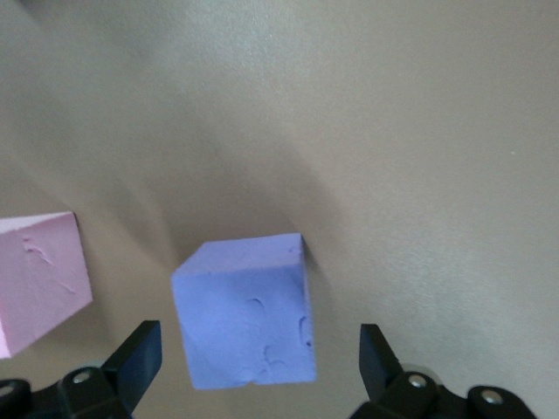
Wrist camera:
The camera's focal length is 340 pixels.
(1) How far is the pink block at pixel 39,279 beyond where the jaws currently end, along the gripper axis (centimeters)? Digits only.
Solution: 2.0
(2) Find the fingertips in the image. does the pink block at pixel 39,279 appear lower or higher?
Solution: higher
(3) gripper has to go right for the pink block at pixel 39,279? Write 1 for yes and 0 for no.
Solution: 0
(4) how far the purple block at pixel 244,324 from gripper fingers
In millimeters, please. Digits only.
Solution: 18
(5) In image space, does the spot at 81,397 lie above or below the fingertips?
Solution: below
